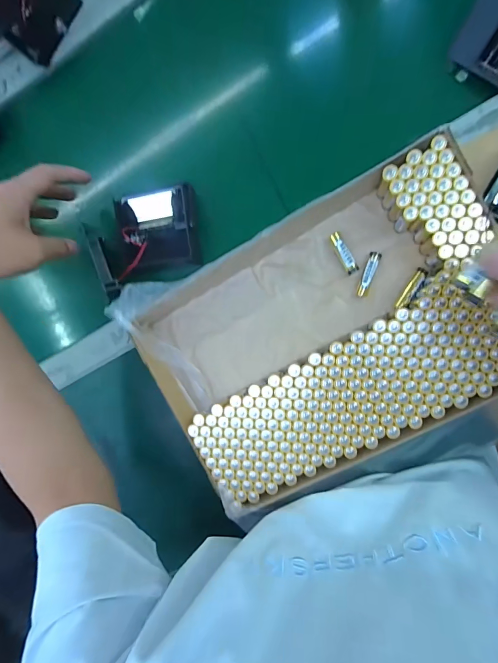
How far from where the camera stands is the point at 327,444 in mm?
345

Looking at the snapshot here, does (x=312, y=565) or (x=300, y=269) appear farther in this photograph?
(x=300, y=269)

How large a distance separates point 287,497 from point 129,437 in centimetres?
24.0

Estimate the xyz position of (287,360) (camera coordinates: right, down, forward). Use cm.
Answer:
(4.9, 4.0, 40.2)

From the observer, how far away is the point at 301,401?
353mm

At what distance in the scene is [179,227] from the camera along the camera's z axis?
0.416 m

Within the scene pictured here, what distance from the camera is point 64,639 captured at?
224 millimetres

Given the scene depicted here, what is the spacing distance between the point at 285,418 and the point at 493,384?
21.0cm

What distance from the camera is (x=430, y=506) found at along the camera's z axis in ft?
0.825

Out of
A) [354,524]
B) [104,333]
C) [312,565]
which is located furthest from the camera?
[104,333]

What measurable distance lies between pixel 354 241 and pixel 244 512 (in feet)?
1.096

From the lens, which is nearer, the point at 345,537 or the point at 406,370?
the point at 345,537

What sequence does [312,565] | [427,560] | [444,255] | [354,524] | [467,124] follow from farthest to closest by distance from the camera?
1. [467,124]
2. [444,255]
3. [354,524]
4. [312,565]
5. [427,560]

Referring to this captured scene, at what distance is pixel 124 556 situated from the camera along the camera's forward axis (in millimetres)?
285

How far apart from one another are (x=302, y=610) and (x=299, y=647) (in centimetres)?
2.4

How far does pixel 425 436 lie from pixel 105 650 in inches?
12.82

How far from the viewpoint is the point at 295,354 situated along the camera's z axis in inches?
15.74

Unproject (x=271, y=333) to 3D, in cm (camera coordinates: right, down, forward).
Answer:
(3.0, 0.8, 40.6)

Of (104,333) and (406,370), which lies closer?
(406,370)

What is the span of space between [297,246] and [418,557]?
0.323m

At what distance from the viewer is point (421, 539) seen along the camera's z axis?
0.740 feet

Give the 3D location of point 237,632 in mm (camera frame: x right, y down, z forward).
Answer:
(-7, 196, 195)

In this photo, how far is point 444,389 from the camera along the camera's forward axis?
32.0cm
